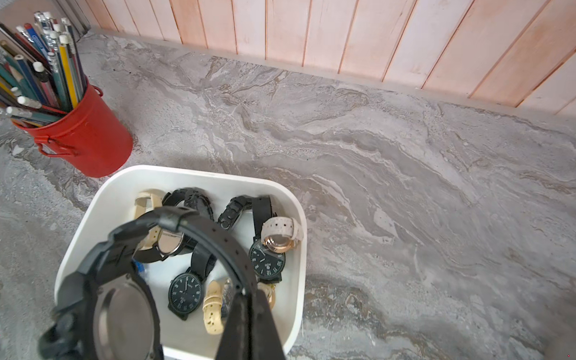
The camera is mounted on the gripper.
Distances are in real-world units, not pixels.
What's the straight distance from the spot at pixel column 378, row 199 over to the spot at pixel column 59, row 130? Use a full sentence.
Measured in 3D, the distance from the spot at pixel column 378, row 199 to the spot at pixel column 59, row 130 is 41.1 cm.

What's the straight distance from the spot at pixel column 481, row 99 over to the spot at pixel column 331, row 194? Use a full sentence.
Measured in 3D, the distance from the spot at pixel column 481, row 99 to the spot at pixel column 331, row 194 is 28.1 cm.

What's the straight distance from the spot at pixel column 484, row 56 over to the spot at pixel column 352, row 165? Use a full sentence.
Measured in 3D, the distance from the spot at pixel column 484, row 56 to the spot at pixel column 352, row 165 is 22.9 cm.

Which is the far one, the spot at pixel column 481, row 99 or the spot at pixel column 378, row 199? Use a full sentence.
For the spot at pixel column 481, row 99 versus the spot at pixel column 378, row 199, the deeper object is the spot at pixel column 481, row 99.

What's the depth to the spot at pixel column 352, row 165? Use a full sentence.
From the lens, the spot at pixel column 352, row 165 is about 36.9 cm away.

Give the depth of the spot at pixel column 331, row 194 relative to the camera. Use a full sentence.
The spot at pixel column 331, row 194 appears at a camera distance of 34.7 cm.

